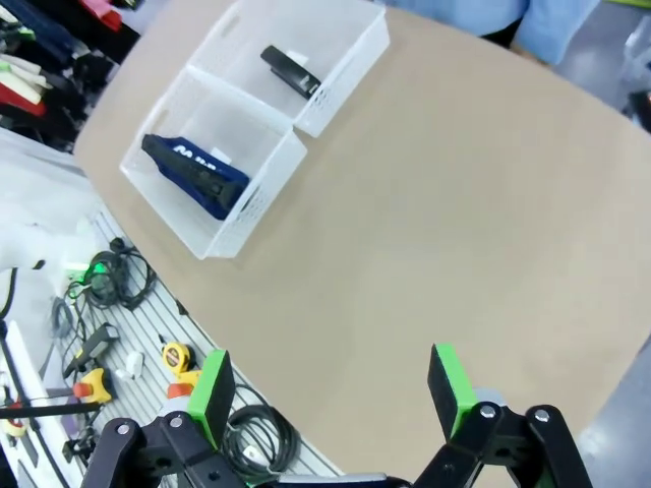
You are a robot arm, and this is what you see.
1. What's the 3D distance the spot at pixel [23, 138] to the spot at pixel [574, 411]?
261.6 cm
2. Is the spot at pixel [23, 138] or the spot at pixel [574, 411] the nearer one?
the spot at pixel [574, 411]
3. is the spot at pixel [478, 124] closer than 30 cm to the camera
no
4. Tell me if the spot at pixel [585, 395] is farther away than the spot at pixel [445, 57].
no
5. Estimate the distance that separates the spot at pixel [478, 124] and the spot at pixel [585, 395].
35.8 cm
6. Quick one: depth of the spot at pixel [401, 393]?
41.3 cm
